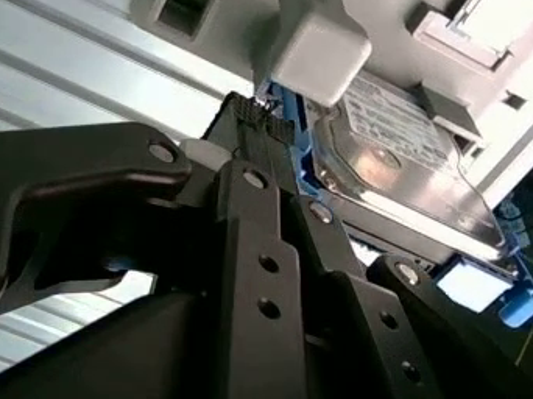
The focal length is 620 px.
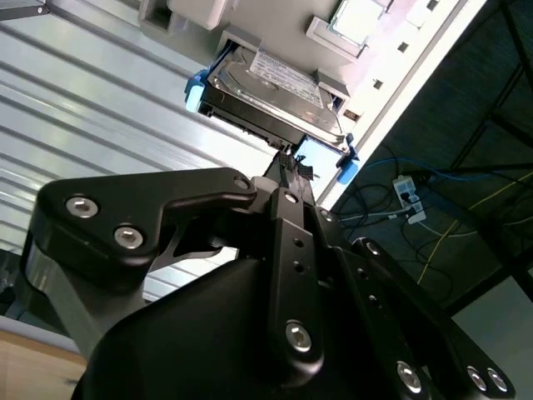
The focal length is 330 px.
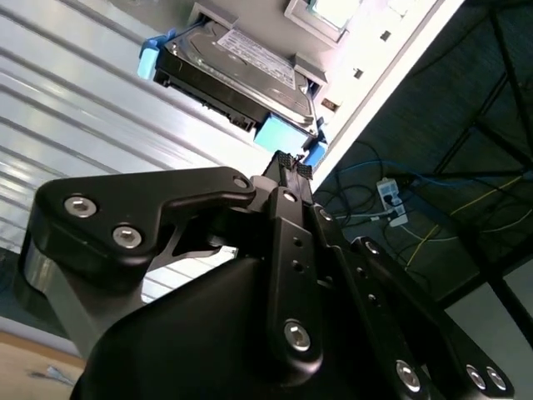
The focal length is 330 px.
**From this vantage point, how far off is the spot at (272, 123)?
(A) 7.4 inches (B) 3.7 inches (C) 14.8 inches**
A

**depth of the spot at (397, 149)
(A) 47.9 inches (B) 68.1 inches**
A

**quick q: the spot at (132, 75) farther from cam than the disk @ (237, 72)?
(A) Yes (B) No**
A

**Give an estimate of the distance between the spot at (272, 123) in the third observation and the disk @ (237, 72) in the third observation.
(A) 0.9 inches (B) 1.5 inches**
B

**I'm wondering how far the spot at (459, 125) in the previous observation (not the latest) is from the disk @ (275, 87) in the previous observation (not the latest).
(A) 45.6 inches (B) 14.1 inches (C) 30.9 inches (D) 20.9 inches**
A

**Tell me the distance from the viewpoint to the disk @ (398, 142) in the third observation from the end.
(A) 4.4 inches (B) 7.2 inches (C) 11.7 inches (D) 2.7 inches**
C

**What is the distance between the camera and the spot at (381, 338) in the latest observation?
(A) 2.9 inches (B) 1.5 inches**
A

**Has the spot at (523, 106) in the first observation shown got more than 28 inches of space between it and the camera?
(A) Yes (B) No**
B

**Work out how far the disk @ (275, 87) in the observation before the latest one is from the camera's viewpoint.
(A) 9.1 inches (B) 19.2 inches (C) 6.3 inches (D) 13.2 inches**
A

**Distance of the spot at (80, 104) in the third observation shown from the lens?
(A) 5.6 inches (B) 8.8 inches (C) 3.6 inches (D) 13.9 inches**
D

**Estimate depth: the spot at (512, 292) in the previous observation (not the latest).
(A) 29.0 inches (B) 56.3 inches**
B

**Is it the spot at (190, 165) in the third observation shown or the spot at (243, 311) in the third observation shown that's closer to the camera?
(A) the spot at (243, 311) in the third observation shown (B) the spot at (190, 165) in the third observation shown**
A

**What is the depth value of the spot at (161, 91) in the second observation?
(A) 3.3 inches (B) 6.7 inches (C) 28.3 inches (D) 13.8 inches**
D

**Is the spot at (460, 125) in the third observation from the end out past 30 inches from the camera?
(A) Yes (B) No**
B

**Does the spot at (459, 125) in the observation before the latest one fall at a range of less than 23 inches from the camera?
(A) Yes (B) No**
B

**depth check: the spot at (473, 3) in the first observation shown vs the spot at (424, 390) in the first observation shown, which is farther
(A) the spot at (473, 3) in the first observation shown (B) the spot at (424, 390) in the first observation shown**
A

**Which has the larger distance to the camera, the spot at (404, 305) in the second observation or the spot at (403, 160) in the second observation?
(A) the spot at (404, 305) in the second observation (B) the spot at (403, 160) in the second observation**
B

